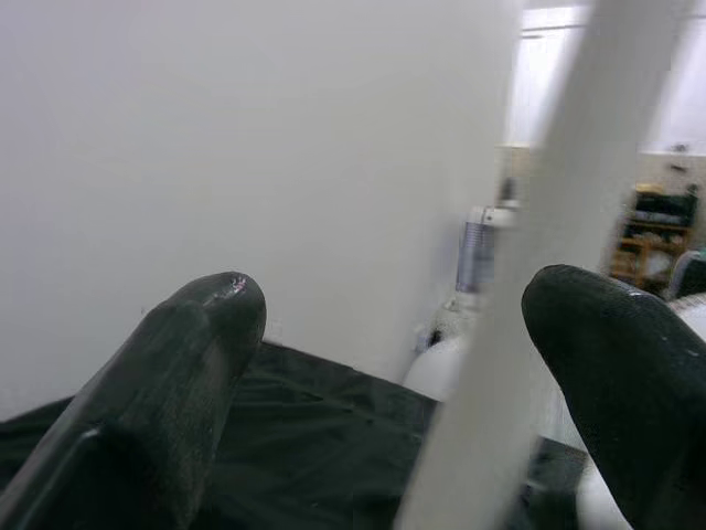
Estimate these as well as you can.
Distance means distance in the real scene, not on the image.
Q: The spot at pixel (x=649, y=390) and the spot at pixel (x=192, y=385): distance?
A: approx. 65 mm
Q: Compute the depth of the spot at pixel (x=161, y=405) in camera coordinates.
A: approx. 58 mm
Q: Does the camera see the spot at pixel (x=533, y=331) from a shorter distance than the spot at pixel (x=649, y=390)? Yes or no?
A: no
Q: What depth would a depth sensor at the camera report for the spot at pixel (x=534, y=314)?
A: approx. 101 mm
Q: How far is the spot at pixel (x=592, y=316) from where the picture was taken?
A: approx. 78 mm
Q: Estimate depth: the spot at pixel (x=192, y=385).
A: approx. 65 mm
